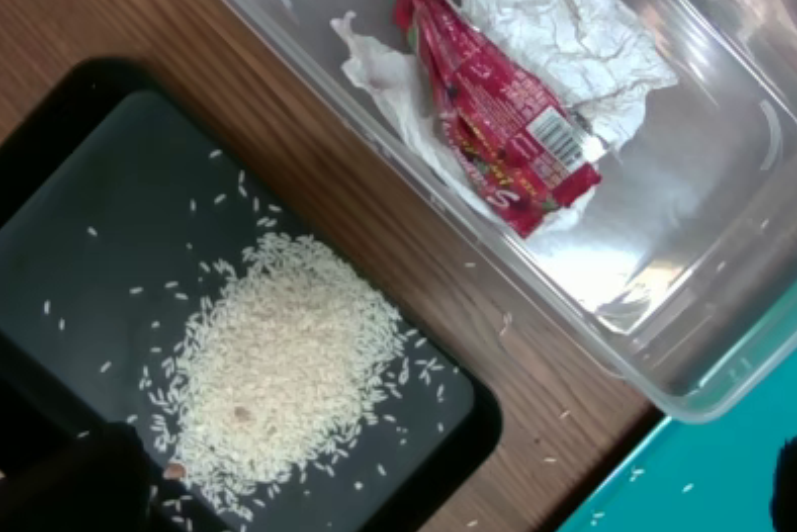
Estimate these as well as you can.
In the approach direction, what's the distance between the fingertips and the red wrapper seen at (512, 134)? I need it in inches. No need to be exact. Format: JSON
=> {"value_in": 9}
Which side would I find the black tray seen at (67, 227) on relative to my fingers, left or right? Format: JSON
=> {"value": "left"}
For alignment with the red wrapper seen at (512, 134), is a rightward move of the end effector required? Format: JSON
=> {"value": true}
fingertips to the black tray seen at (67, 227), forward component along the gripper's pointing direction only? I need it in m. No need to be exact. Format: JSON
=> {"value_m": 0.23}
